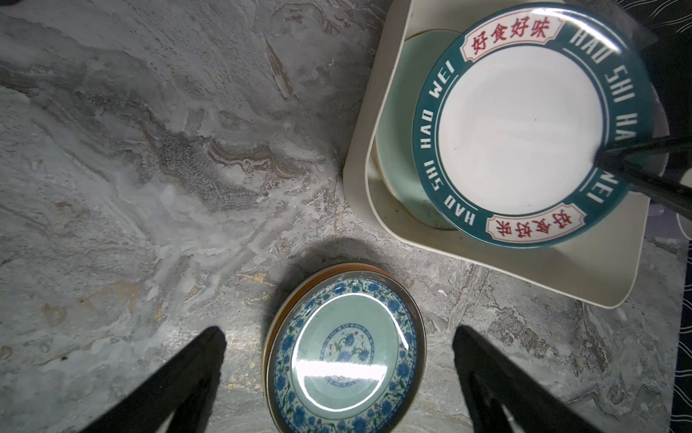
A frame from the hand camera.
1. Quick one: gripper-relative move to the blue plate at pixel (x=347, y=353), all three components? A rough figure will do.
Right: 0 in; down: 5 in; forward: 3 in.
